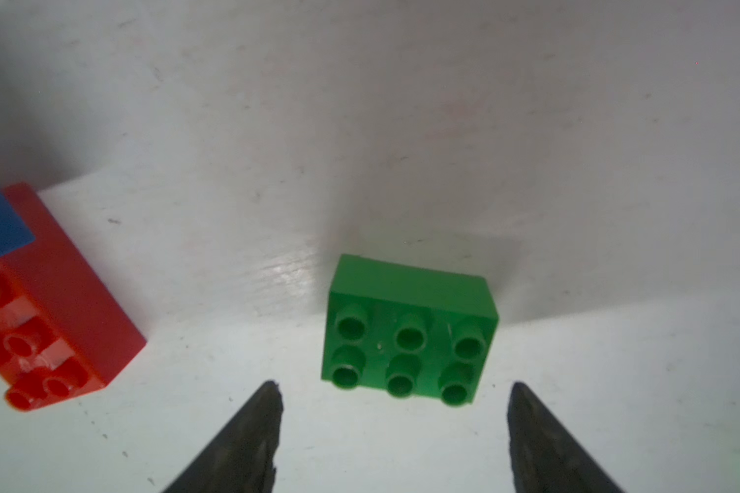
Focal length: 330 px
Prompt: Left/right offset of the glossy green brick at pixel x=409, y=327 with respect to the end effector (centimetres)? Format: JSON Positive means left.
Response: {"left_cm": -0.5}

Prompt: How far is the long red brick at pixel x=66, y=296 from my fingertips (centimetres)? Format: JSON
Response: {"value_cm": 10.6}

